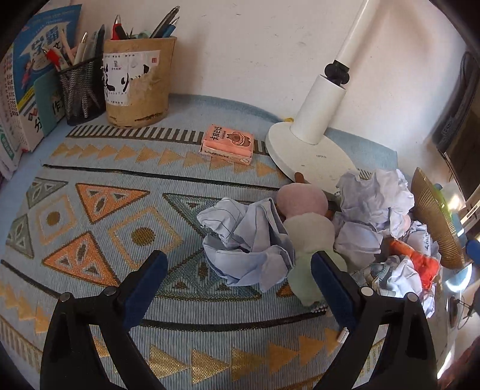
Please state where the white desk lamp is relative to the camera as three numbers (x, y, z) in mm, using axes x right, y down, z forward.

(84, -74, 236)

